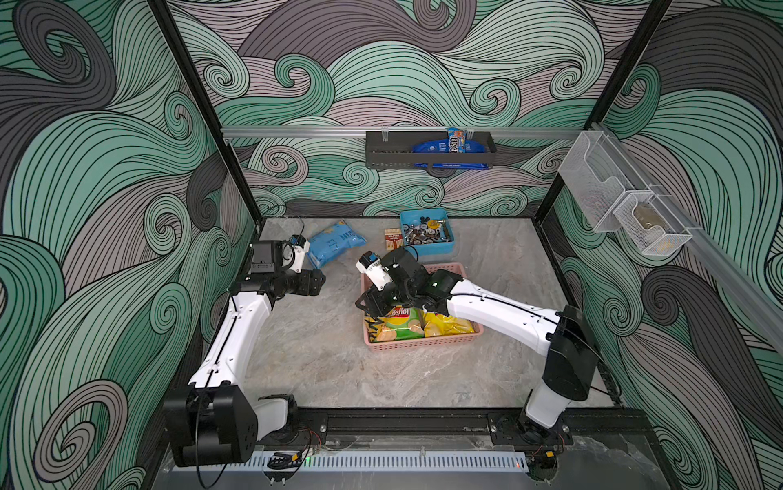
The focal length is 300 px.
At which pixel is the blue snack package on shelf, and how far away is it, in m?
(456, 142), 0.915 m
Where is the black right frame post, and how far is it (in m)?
(551, 190), 1.161 m
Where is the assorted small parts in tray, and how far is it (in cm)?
(427, 232), 117.4 cm
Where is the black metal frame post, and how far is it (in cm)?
(224, 151), 100.3 cm
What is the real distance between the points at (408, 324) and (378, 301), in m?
0.210
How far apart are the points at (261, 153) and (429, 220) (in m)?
0.685
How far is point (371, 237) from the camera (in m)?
1.206
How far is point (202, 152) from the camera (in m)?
0.912
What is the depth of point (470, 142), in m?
0.952
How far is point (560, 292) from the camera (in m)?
1.009
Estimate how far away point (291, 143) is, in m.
1.025
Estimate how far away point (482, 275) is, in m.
1.056
